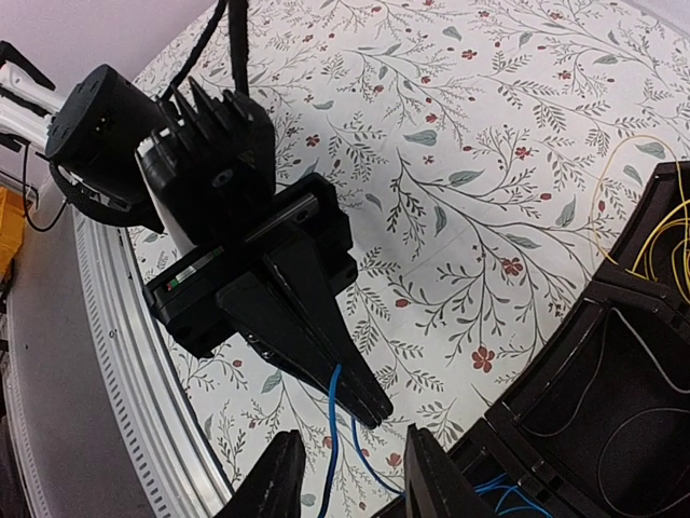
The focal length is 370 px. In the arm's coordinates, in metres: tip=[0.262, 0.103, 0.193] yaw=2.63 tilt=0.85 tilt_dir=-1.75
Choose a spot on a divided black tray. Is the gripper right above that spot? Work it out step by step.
Divided black tray: pixel (623, 393)
Going straight down, the gripper lands at: (438, 402)
Offset right in the image ≈ 0.144 m
Offset up in the image ≈ -0.012 m (measured in the arm's xy plane; from this camera angle, the point appears above the landing spot)
Image right, in the arm's axes = (cos(yaw), sin(yaw)) = (cos(2.63), sin(2.63)) = (-0.872, 0.490)
Image up, in the arm's axes = (-sin(yaw), cos(yaw)) = (-0.490, -0.872)
Move = offset right × image right + offset up × image up = 0.144 × (-0.872, 0.490) + (-0.012) × (-0.490, -0.872) = (-0.120, 0.081) m
New position = tip + move = (0.262, 0.103) + (-0.120, 0.081) = (0.142, 0.184) m
Distance to move = √((-0.120)² + 0.081²) = 0.145 m
Lined up (within 0.02 m)? 0.145 ≥ 0.02, so no
